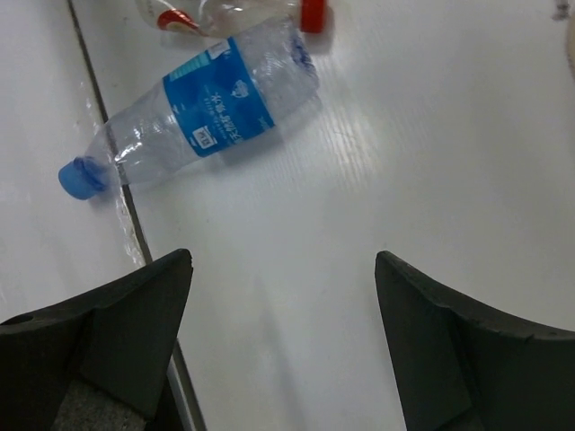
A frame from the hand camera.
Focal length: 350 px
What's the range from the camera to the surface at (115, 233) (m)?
about 0.315 m
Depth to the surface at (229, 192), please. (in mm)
about 303 mm
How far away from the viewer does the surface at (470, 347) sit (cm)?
about 6.9 cm
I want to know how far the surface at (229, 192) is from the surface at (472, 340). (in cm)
about 25.6 cm
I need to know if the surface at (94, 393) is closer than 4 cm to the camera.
nope
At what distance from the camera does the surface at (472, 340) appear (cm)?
about 6.8 cm
